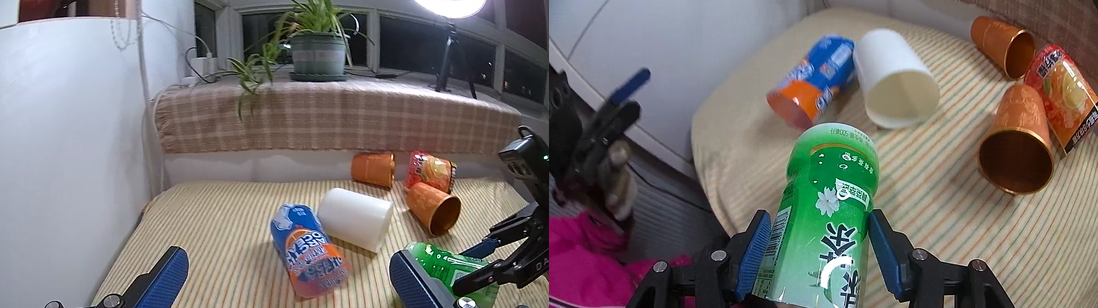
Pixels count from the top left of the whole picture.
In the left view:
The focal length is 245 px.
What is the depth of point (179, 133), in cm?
49.3
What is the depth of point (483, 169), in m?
0.49
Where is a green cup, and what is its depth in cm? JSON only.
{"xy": [450, 268], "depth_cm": 18.9}
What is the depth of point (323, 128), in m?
0.48
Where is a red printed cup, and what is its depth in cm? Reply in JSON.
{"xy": [431, 170], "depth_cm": 39.4}
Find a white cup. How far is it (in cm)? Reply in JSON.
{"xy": [355, 218], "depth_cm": 30.5}
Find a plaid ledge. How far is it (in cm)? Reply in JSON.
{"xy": [326, 117], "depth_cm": 46.6}
